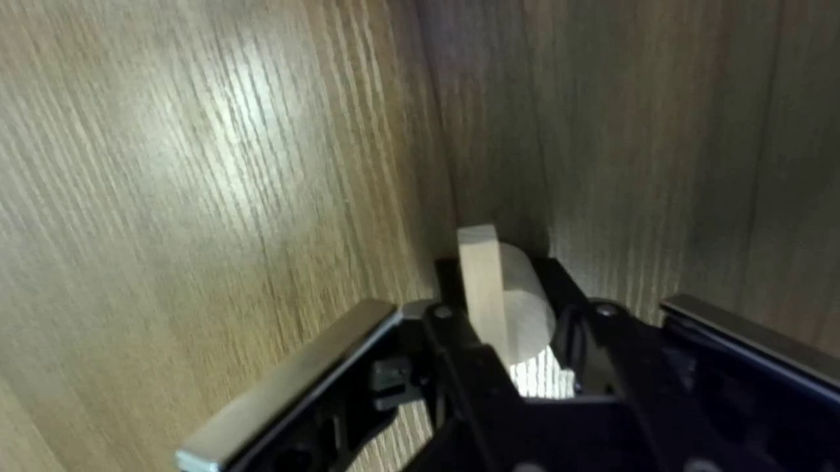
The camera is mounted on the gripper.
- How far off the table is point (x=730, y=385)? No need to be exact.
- Around 73 millimetres
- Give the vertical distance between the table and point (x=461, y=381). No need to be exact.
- Around 85 millimetres
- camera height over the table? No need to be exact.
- Around 155 millimetres
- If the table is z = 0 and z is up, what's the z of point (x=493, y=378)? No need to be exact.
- Around 85 millimetres
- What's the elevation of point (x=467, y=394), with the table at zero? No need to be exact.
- Around 90 millimetres
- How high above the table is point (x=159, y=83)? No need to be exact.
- Around 0 millimetres
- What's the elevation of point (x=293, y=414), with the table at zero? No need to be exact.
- Around 87 millimetres
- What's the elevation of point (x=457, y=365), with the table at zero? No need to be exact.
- Around 80 millimetres
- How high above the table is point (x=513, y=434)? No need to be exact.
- Around 101 millimetres
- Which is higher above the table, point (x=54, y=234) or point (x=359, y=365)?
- Point (x=359, y=365)
